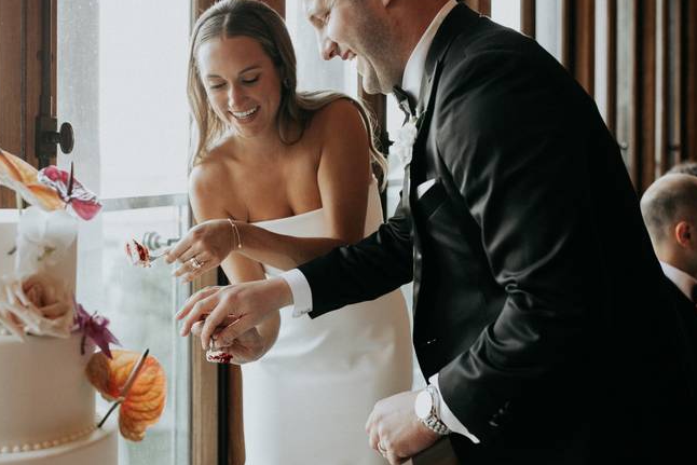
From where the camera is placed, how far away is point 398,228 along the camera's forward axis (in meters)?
2.11

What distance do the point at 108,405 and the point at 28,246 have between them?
46.0 inches

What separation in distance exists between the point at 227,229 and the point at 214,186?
11.1 inches

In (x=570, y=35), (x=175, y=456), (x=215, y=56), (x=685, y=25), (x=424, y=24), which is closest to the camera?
(x=424, y=24)

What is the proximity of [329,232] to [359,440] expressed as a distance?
525mm

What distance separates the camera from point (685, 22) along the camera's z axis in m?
9.17

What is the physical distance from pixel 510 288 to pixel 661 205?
62.4 inches

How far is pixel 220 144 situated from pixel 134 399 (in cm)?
121

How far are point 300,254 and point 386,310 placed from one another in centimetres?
34

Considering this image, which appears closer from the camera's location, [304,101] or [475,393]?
[475,393]

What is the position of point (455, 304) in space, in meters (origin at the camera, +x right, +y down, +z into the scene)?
(0.18, 0.12, 1.67)

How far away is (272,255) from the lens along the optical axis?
7.68ft

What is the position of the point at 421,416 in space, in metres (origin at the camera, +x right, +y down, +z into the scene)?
(0.11, 0.29, 1.57)

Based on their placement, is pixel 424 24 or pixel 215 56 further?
pixel 215 56

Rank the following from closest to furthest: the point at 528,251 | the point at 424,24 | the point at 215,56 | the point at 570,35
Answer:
1. the point at 528,251
2. the point at 424,24
3. the point at 215,56
4. the point at 570,35

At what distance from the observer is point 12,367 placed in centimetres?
125

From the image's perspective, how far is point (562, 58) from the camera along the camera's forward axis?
5.71 meters

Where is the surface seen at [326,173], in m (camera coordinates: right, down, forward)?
(-0.05, -0.15, 2.47)

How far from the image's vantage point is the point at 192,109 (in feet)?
8.11

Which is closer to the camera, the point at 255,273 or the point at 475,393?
the point at 475,393

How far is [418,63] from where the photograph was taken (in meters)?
1.76

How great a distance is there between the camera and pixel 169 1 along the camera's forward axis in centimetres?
266

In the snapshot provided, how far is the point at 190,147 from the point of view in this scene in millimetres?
2686
